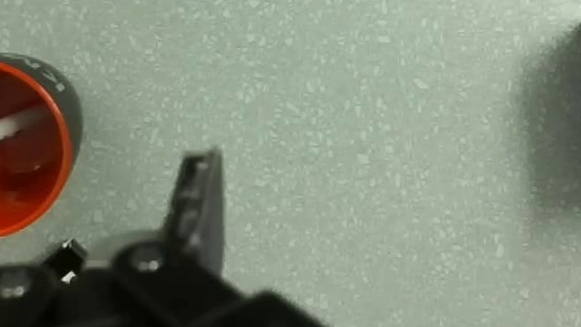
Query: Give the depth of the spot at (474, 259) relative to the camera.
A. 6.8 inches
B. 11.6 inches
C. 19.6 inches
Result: C
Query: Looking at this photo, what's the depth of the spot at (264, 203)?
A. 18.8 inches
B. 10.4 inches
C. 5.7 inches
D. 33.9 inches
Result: A
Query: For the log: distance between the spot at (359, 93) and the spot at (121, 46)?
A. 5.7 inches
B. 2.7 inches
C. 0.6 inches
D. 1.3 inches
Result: A
